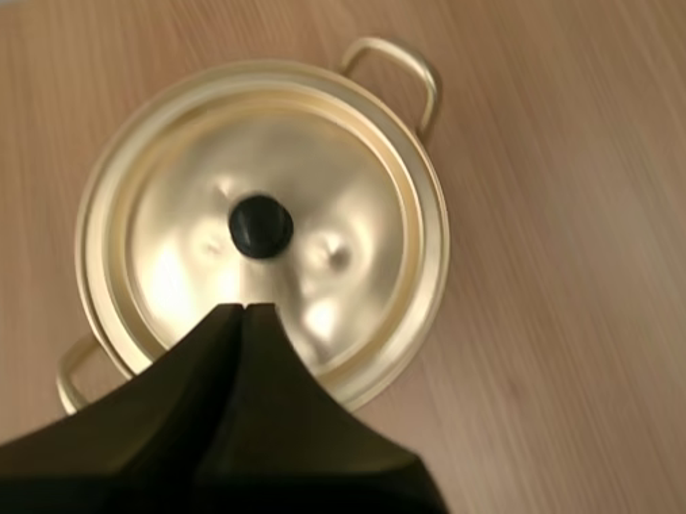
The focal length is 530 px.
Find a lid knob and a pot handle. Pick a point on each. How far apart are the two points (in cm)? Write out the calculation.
Lid knob: pixel (259, 222), depth ≈ 21.8 cm
Pot handle: pixel (64, 386), depth ≈ 20.9 cm
Offset across the image ≈ 10.1 cm
Depth offset = 21.8 − 20.9 = 0.9 cm
Total distance = √(offset across the image² + depth offset²) = √(10.1² + 0.9²) = 10.1 cm
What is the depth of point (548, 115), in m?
0.32
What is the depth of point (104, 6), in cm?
36.3
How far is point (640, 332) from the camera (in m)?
0.28
